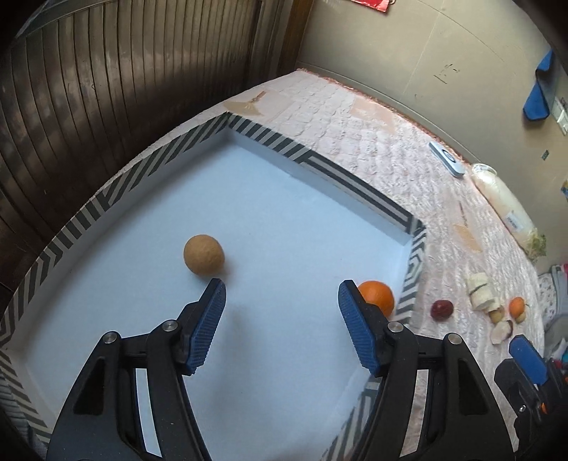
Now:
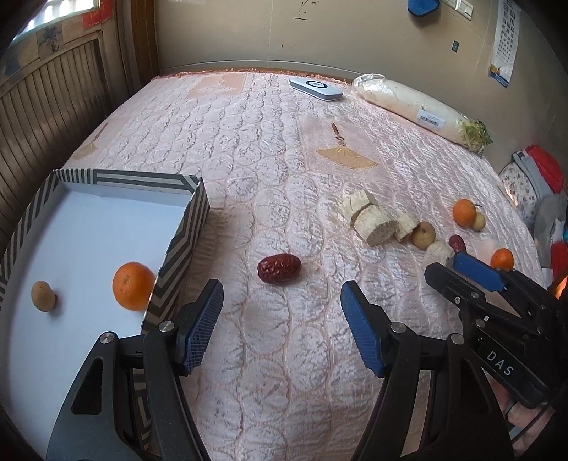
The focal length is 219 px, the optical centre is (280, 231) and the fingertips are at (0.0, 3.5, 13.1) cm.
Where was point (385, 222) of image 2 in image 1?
[491, 299]
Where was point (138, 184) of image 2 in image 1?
[361, 196]
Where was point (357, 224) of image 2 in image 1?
[475, 294]
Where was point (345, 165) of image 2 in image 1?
[467, 244]
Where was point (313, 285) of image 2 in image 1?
[450, 326]
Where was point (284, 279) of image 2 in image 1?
[443, 318]
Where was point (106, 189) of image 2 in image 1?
[307, 174]
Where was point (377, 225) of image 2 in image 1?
[487, 299]
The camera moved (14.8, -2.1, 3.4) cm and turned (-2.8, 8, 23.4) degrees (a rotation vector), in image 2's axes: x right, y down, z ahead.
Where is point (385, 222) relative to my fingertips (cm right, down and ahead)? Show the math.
Same point in image 1: (491, 299)
Lens distortion: too large to triangulate
Depth by eye: about 15.2 cm
Right of the camera: about 7.9 cm
Down from the camera: about -0.7 cm
Offset = (right, down, depth) - fingertips = (7.9, -0.7, 15.2) - (0.0, 3.5, 13.1) = (7.9, -4.2, 2.1) cm
Between the fingers? no
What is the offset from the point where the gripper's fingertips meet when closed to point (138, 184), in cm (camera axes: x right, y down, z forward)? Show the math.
Same point in image 1: (361, 196)
Lens distortion: too large to triangulate
Depth by eye: about 15.6 cm
Right of the camera: about -12.2 cm
Down from the camera: about -4.1 cm
Offset = (right, down, depth) - fingertips = (-12.2, -4.1, 15.6) - (0.0, 3.5, 13.1) = (-12.2, -7.6, 2.5) cm
Between the fingers? no
